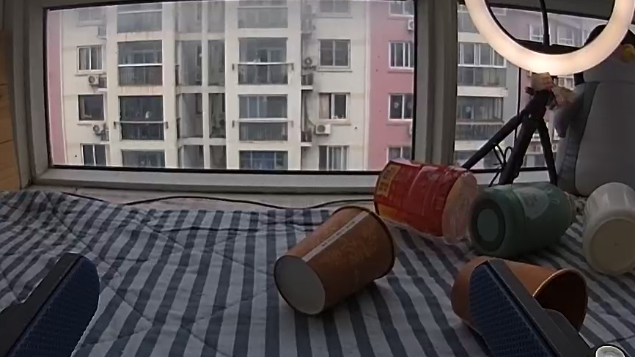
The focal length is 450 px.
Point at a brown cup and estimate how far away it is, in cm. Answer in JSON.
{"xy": [349, 251], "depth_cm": 34.2}
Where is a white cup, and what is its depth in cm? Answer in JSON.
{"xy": [614, 227], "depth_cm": 33.9}
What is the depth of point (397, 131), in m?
0.743
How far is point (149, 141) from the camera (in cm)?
75.4
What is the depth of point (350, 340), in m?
0.299
